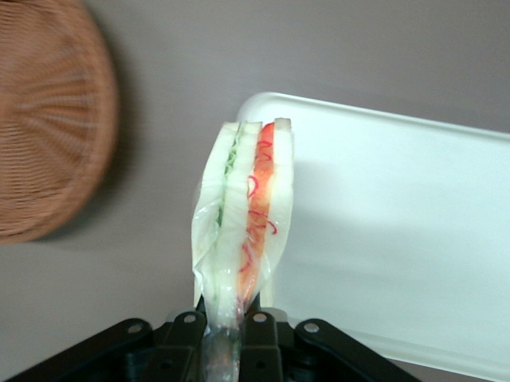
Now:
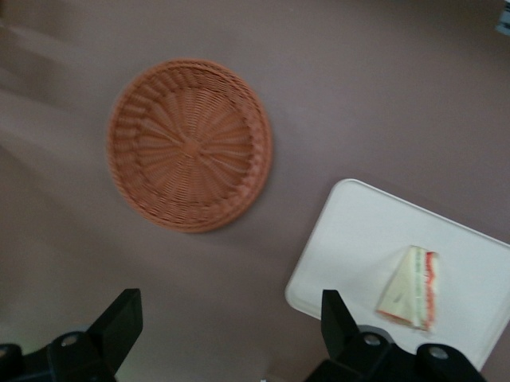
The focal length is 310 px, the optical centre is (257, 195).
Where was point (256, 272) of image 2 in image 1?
[162, 278]
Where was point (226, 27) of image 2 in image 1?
out of view
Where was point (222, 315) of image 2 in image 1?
hidden
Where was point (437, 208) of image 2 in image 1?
[418, 107]
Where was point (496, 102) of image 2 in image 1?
out of view
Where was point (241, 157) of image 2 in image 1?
[81, 104]
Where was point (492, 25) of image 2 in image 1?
out of view
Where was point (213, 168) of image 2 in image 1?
[45, 131]
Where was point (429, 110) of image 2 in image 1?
out of view
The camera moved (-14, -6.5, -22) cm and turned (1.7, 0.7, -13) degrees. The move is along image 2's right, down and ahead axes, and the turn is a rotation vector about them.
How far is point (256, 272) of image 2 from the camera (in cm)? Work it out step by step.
In image 1: (162, 278)
Lens distortion: small
Corrected for the turn = (162, 278) rotated by (-1.7, -0.7, 13) degrees = (140, 264)
Parallax in x = 140 − 256 = -116 px
Pixels from centre = 140 − 257 = -117 px
Depth = (focal length × move right − pixels from centre × move ahead) ÷ parallax = (310 × (-14) − (-117) × (-22)) ÷ (-116) = (-4340 − 2574) ÷ (-116) = -6914 ÷ (-116) = 59.6 cm
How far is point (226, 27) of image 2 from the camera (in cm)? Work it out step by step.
In image 1: out of view, so can't triangulate
Estimated depth ≈ 55.1 cm
